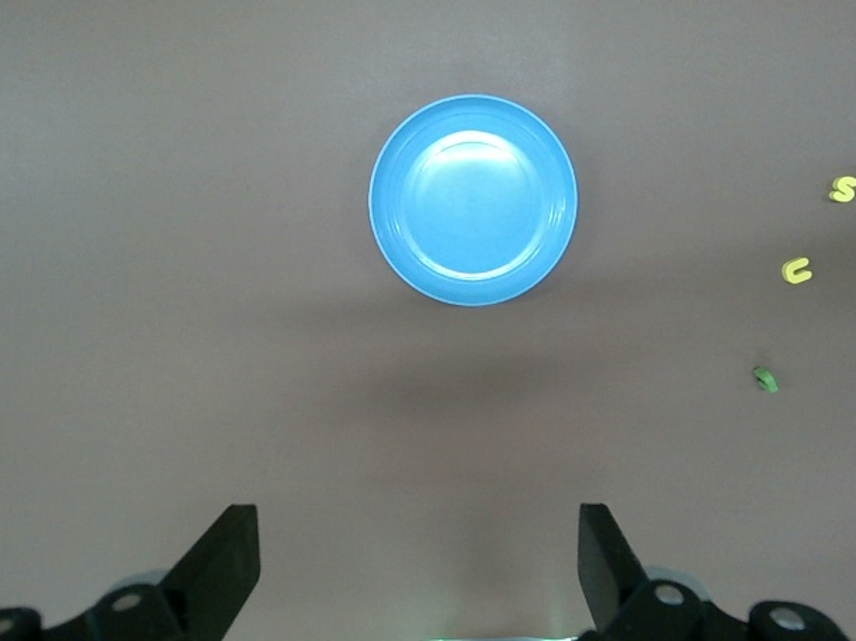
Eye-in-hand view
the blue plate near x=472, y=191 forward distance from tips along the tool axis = 15in.
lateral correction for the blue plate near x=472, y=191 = Right.
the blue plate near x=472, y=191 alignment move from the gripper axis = 1in to the right, 6in up.
